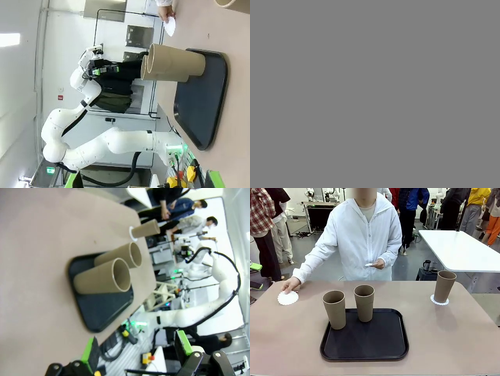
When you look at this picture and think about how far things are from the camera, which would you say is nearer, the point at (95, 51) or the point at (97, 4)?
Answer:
The point at (95, 51)
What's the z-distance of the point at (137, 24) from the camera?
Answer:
Approximately 4.20 m
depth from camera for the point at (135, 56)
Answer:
Approximately 4.33 m
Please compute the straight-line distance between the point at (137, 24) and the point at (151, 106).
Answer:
Approximately 1.69 m
